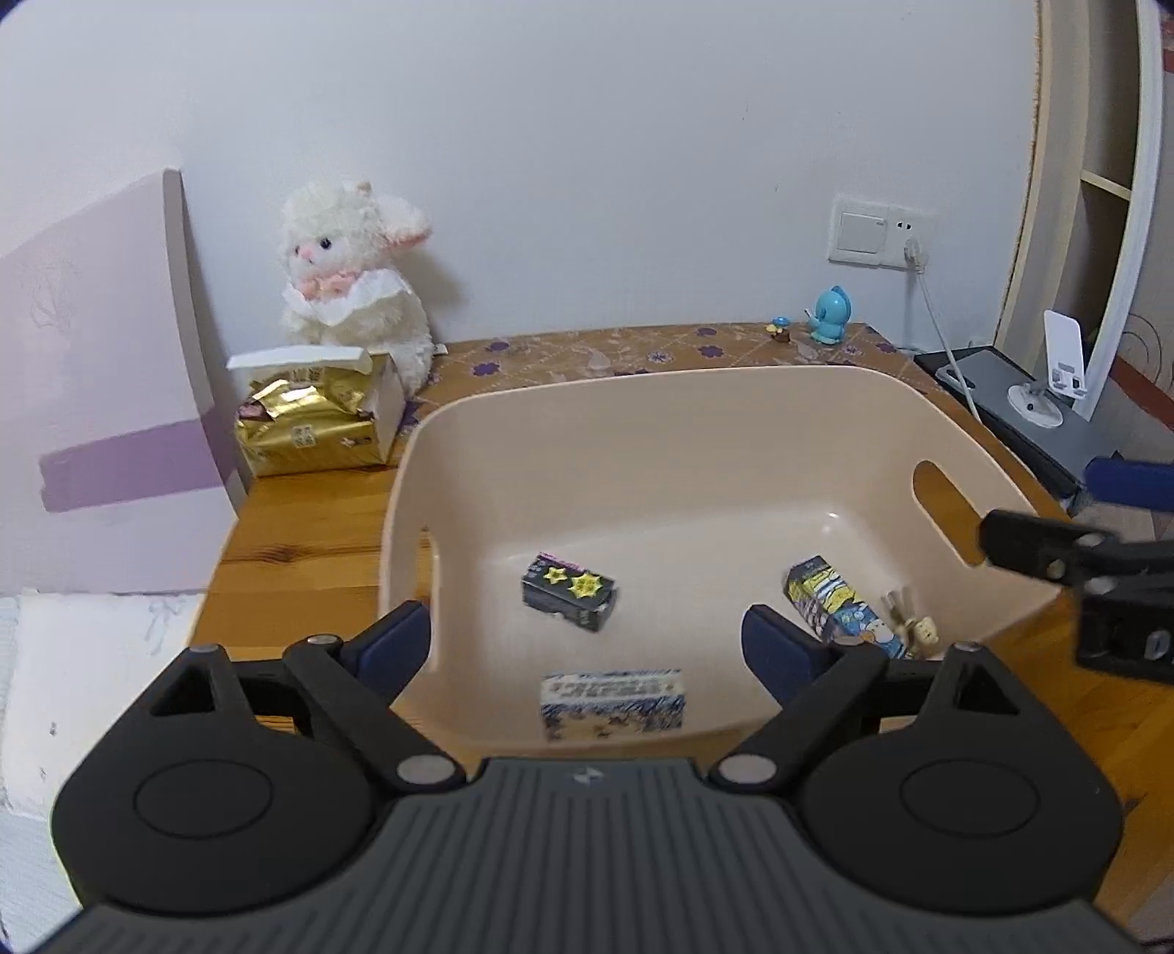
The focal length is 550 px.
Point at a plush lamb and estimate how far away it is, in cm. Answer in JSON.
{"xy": [353, 279], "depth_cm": 45.2}
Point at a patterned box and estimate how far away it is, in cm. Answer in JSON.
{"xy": [613, 701], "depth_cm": 22.2}
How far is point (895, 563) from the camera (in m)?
0.316
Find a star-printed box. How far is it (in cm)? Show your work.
Position in the image: (569, 593)
Edges: (524, 574), (612, 610)
Apparent size = √((612 - 524)² + (610 - 574)²) = 95 px
True size ≈ 5.4 cm
Depth = focal length · true size / apparent size = 550 · 5.4 / 95 = 31.3 cm
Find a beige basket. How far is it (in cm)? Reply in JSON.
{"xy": [734, 397], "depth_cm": 31.5}
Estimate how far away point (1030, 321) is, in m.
0.702
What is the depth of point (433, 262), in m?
0.562
